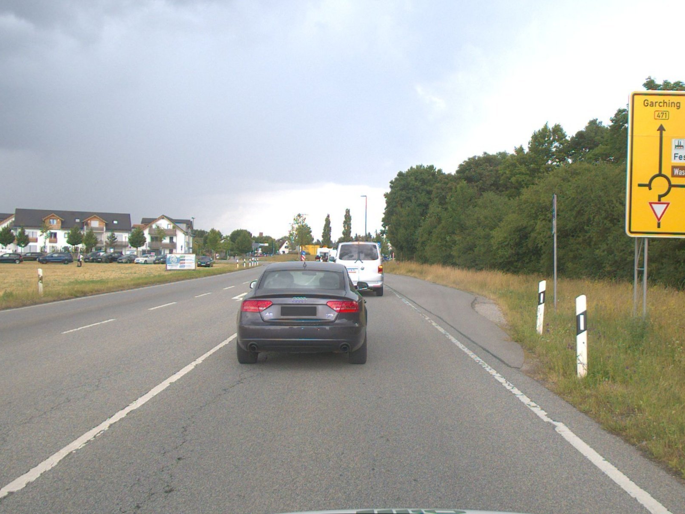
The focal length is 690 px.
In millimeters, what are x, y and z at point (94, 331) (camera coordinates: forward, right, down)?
(14140, -4977, 1428)

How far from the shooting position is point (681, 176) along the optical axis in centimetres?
1414

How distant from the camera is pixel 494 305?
22722 mm

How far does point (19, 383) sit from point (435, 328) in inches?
326

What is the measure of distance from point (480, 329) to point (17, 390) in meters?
9.25

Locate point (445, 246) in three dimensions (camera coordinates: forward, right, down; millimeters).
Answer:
(59266, 8883, -846)

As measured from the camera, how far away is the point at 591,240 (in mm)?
36160

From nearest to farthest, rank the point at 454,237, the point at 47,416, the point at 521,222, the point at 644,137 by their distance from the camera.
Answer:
the point at 47,416, the point at 644,137, the point at 521,222, the point at 454,237

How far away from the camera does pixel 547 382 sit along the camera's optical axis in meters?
8.58

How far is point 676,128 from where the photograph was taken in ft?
46.3

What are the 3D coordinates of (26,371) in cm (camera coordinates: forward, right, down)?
(918, -410, 141)

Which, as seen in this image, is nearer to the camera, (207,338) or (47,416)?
(47,416)

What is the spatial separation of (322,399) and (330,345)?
4.54 ft

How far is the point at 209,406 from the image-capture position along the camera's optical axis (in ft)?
23.3

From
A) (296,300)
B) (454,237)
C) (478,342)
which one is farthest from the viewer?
(454,237)

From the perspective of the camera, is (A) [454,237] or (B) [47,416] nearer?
(B) [47,416]

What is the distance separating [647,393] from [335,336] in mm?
3721

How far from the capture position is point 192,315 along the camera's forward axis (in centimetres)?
1766

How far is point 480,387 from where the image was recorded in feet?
26.1

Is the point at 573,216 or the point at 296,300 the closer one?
the point at 296,300

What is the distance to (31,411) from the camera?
6.92 m

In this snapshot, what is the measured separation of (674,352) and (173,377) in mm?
7303

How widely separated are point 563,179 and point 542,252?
4836mm
